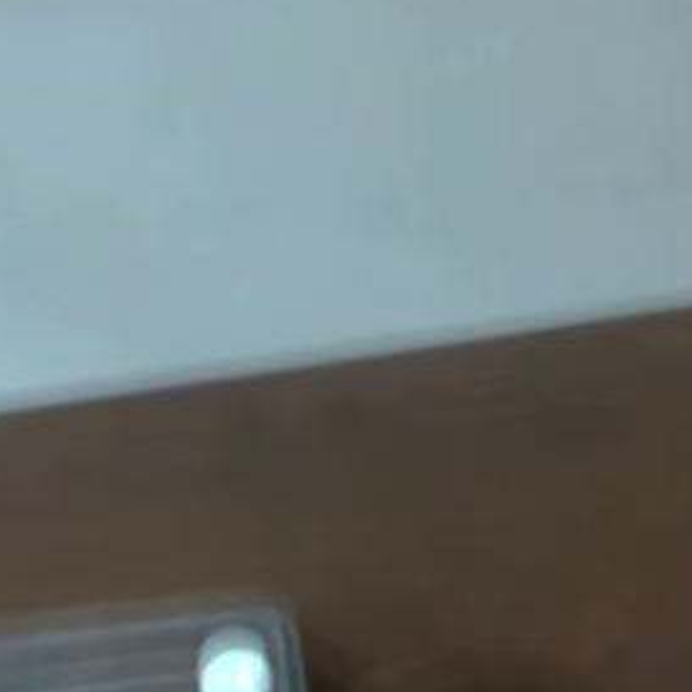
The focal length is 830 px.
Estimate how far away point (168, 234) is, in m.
0.668
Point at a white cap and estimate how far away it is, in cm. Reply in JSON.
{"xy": [237, 670], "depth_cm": 32.5}
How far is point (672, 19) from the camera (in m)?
0.661
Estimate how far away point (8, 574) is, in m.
0.544
